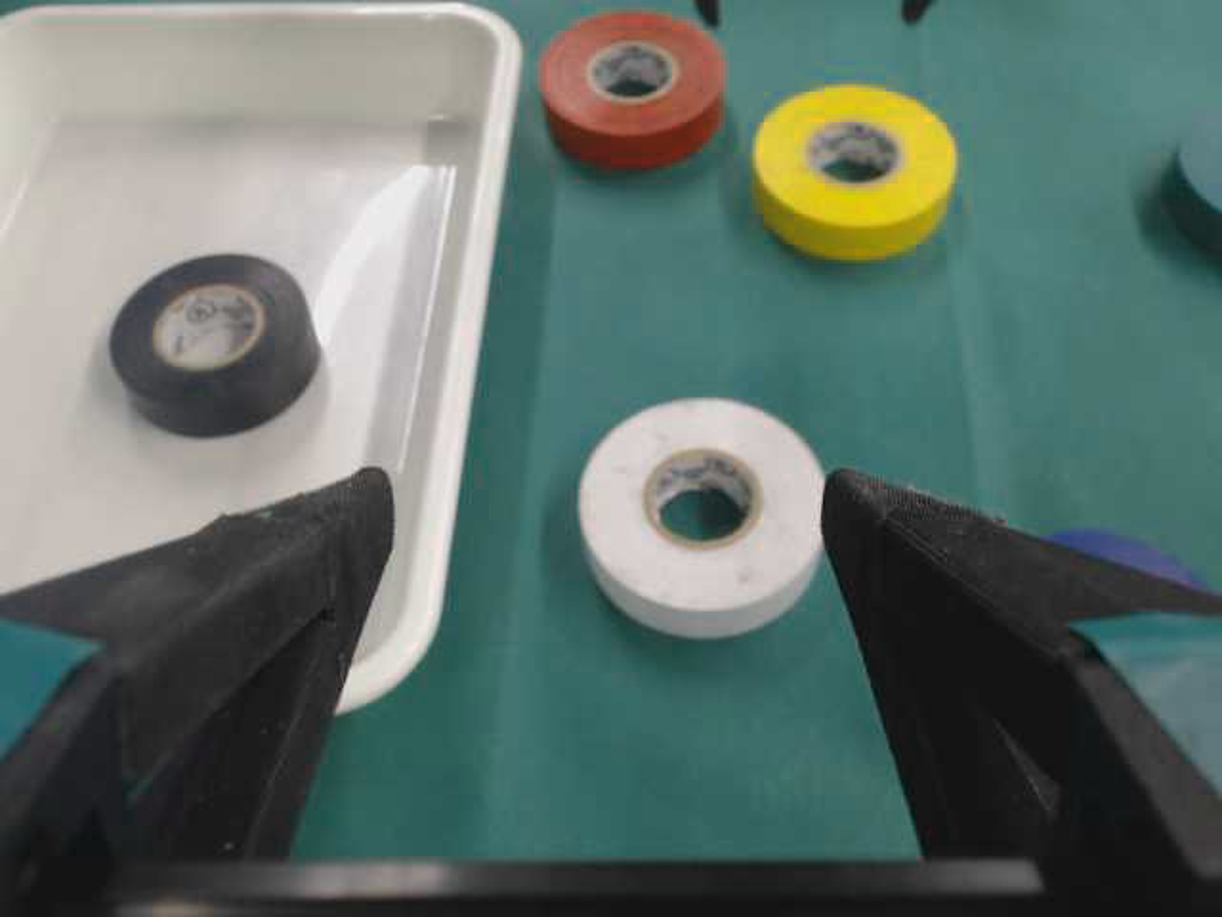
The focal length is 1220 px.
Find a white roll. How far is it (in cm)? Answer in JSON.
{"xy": [718, 587], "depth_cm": 35.4}
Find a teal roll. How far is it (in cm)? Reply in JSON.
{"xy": [1194, 176], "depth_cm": 44.0}
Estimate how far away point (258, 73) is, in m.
0.487
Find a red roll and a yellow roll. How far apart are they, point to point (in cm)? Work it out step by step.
Red roll: pixel (634, 81), depth ≈ 49.4 cm
Yellow roll: pixel (854, 161), depth ≈ 47.2 cm
Difference across the image ≈ 9.3 cm
Depth difference = 49.4 - 47.2 = 2.2 cm
Distance = sqrt(difference across the image^2 + depth difference^2) = sqrt(9.3^2 + 2.2^2) = 9.6 cm
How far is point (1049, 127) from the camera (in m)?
0.481
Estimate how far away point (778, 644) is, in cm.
36.4
